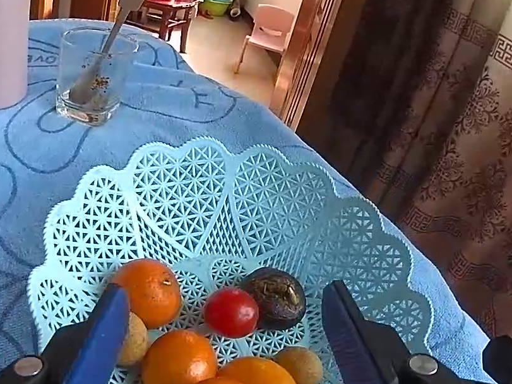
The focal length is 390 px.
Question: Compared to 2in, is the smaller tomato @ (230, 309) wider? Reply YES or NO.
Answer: NO

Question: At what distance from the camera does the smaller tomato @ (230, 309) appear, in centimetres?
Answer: approximately 19.3cm

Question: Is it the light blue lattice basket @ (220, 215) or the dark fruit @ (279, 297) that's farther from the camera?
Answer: the light blue lattice basket

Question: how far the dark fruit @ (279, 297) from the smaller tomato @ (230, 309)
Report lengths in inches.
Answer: approximately 1.4in

